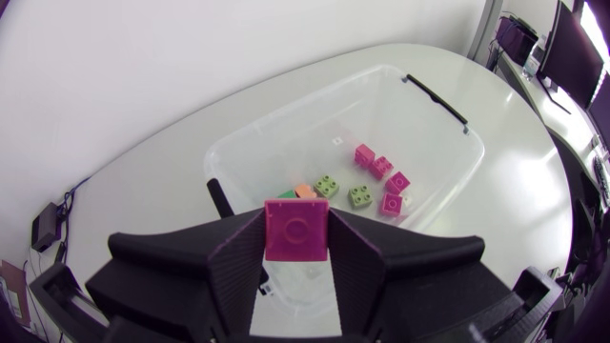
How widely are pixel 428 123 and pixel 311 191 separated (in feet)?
0.722

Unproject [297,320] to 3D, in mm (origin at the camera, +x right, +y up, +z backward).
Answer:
(3, -246, -253)

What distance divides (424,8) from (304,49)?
0.565 meters

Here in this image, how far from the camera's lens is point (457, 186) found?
16.7cm

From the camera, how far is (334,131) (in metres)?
0.304

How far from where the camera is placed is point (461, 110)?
450mm

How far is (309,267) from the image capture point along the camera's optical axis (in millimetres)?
300

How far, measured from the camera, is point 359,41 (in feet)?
2.005

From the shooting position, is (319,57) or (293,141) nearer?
(293,141)

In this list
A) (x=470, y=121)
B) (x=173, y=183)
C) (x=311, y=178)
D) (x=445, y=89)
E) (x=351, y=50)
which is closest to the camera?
(x=311, y=178)

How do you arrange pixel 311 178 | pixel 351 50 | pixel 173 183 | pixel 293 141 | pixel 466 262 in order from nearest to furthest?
pixel 466 262, pixel 293 141, pixel 311 178, pixel 173 183, pixel 351 50

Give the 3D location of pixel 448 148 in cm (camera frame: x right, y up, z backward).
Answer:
(20.8, 1.0, -24.2)

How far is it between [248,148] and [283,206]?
0.495 feet

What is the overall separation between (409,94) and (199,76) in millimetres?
452

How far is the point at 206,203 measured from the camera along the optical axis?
373 millimetres

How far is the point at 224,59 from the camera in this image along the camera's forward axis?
1.520ft

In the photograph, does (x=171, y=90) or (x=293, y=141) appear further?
(x=171, y=90)

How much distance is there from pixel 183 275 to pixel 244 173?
0.723 ft

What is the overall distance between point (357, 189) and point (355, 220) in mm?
273

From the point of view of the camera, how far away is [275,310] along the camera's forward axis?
26.4 cm

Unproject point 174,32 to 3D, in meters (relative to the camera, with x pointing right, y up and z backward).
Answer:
(-0.255, 0.258, -0.350)

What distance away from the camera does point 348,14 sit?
0.515 metres

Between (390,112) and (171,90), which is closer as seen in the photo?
(390,112)
